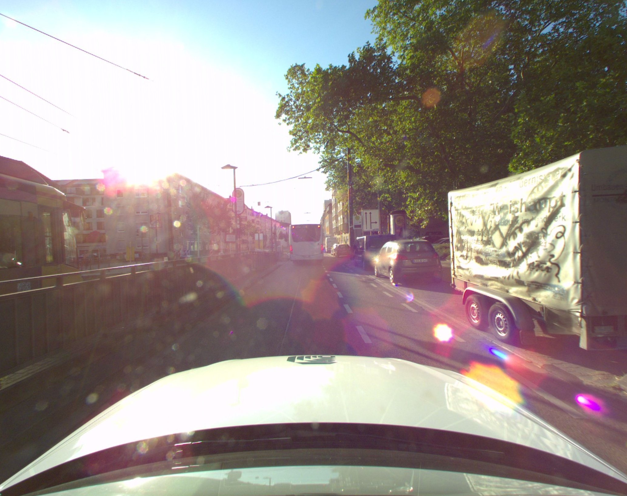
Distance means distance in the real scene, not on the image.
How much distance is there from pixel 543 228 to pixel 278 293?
7086 millimetres

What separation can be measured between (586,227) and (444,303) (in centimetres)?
425

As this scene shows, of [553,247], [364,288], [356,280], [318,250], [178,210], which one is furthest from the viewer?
[178,210]

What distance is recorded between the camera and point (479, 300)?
201 inches

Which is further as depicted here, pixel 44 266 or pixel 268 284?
pixel 268 284

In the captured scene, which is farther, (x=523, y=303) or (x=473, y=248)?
(x=473, y=248)

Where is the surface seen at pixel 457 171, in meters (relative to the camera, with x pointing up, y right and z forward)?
(5.01, 9.53, 19.82)

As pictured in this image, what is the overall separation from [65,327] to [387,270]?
32.2 ft

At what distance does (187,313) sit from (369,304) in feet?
13.9

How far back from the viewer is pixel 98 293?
3.91 m

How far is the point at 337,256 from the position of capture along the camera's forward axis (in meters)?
32.7

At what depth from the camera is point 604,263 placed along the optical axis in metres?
3.40

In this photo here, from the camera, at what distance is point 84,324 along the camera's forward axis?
365cm

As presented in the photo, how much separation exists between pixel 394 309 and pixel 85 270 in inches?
227

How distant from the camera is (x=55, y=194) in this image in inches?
258

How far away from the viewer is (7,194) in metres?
5.32

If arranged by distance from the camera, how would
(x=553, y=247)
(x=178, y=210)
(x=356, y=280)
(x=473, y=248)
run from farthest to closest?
(x=178, y=210) > (x=356, y=280) > (x=473, y=248) > (x=553, y=247)

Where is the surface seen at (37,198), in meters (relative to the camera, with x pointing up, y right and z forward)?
(1.00, -5.74, 5.98)

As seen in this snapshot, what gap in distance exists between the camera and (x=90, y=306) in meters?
3.79

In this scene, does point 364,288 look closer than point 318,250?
Yes

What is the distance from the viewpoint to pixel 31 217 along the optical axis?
586 cm

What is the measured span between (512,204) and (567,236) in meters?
0.96

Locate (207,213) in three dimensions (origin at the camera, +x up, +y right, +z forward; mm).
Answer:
(3929, -12445, 34197)
